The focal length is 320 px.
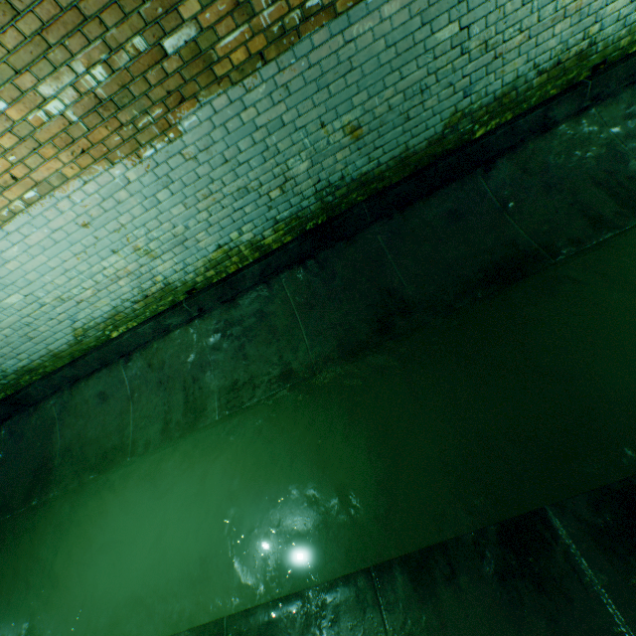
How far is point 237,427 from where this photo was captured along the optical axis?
3537mm

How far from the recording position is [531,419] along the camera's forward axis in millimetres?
2467

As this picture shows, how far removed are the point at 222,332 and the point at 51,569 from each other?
3.17m

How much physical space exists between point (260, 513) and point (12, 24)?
4017mm

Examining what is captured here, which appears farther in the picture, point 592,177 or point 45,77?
point 592,177

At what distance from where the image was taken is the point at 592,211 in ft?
10.0

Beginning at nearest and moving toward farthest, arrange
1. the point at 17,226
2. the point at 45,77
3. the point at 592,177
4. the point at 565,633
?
1. the point at 565,633
2. the point at 45,77
3. the point at 17,226
4. the point at 592,177

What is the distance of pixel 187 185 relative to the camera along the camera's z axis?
307 cm

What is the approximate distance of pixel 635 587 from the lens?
173cm

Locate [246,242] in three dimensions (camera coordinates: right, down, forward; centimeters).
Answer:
(-83, -87, 370)

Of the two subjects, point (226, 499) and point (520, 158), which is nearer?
point (226, 499)

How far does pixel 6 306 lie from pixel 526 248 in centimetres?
555

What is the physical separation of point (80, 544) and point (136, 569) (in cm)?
97

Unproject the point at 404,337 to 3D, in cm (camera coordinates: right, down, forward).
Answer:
(89, 20, 326)

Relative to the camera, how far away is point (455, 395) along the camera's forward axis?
9.15 feet

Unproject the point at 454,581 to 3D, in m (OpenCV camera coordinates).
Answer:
(0.88, 1.70, 2.05)

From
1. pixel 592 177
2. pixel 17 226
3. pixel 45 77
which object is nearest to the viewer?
pixel 45 77

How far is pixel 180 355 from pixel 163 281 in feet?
3.18

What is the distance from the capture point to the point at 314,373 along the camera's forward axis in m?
3.36

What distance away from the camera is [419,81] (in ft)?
9.55

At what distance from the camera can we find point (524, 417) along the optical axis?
2.49 m

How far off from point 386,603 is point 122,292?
154 inches
